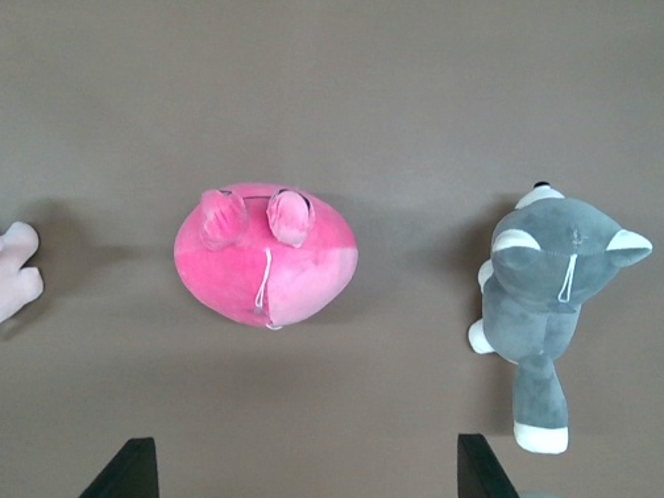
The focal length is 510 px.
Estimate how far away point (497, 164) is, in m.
0.60
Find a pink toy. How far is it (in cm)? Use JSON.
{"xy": [266, 253], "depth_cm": 46.7}
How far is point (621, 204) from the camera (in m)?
0.60
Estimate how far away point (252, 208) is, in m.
0.46
